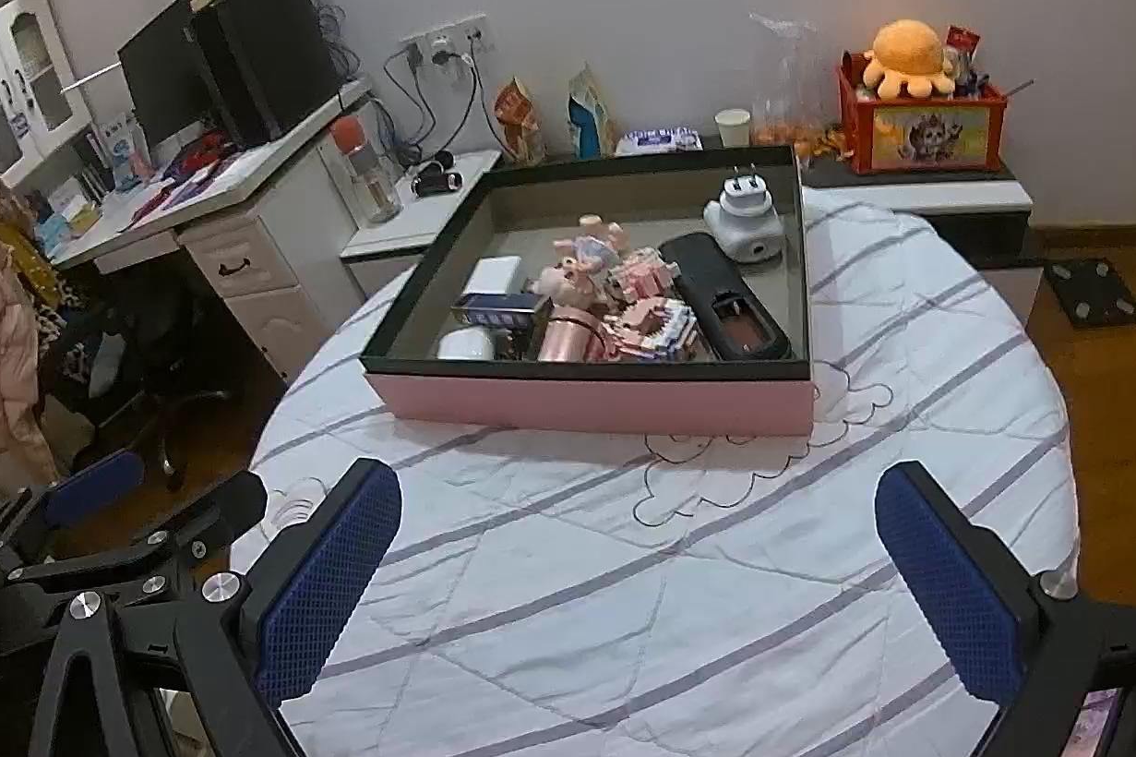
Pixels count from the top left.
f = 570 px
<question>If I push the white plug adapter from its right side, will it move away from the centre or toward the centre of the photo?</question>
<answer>toward the centre</answer>
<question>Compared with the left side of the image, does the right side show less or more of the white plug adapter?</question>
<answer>more</answer>
